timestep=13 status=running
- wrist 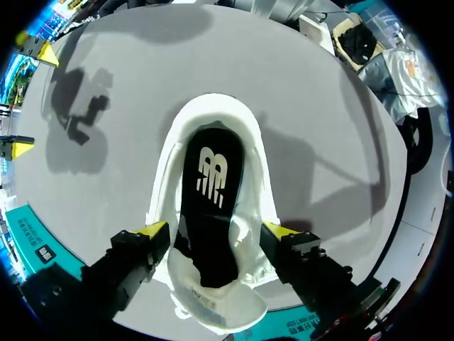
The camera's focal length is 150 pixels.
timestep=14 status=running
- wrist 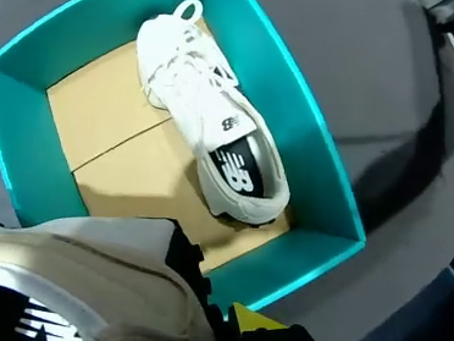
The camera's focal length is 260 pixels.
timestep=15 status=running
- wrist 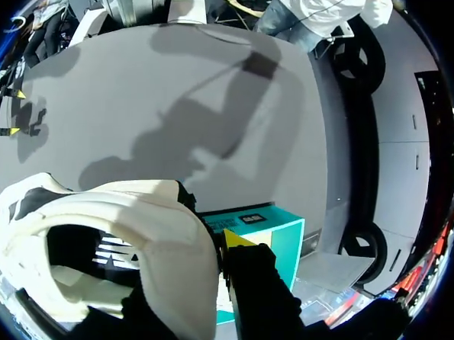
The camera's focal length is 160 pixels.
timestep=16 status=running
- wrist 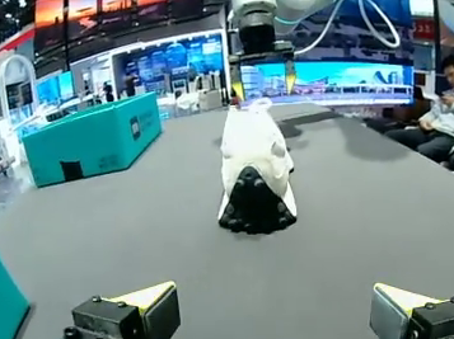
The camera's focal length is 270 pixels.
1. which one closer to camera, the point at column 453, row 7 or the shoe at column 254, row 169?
shoe at column 254, row 169
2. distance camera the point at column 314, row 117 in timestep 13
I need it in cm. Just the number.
19.4
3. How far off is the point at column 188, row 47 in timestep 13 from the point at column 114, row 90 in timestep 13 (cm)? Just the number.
13.1
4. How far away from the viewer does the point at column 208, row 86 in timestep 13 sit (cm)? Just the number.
17.8
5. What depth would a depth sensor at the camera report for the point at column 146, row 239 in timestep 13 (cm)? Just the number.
6.6
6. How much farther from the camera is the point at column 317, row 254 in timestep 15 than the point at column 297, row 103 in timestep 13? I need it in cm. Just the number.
34.3
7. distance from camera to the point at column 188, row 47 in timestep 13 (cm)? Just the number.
16.9
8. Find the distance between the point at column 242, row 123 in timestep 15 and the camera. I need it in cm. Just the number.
43.2
